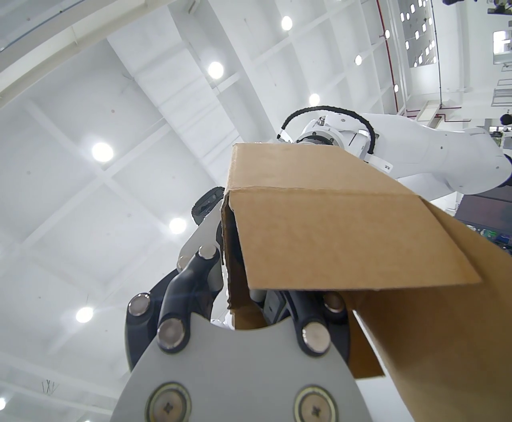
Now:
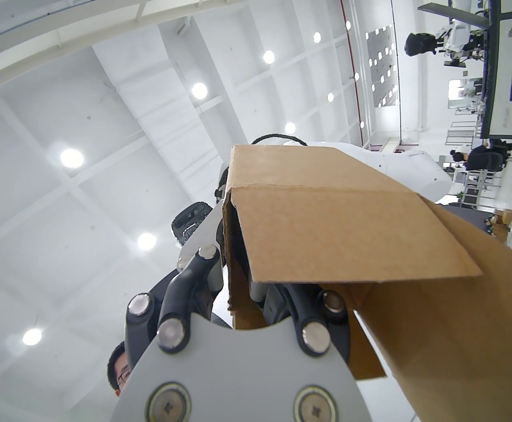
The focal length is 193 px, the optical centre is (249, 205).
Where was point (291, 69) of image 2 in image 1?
[311, 33]
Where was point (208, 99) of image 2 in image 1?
[225, 78]
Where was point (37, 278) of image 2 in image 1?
[86, 263]
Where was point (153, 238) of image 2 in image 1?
[183, 222]
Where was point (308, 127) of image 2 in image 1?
[335, 96]
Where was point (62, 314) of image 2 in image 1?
[110, 293]
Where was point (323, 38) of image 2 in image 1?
out of view
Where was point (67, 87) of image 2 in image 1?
[89, 83]
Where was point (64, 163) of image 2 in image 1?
[96, 157]
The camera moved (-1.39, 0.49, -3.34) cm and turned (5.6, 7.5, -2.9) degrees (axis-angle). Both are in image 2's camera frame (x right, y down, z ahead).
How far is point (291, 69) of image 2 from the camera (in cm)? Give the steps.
Same point in image 1: (311, 33)
Lens distortion: too large to triangulate
Depth by eye ~ 525.6 cm
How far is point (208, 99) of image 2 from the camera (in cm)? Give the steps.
Same point in image 1: (225, 78)
Lens distortion: small
Corrected for the turn = (225, 78) rotated by (-5.6, -7.5, 2.9) degrees = (207, 99)
Disparity in x = 207 - 208 = -1 px, too small to triangulate
Depth by eye ~ 419.6 cm
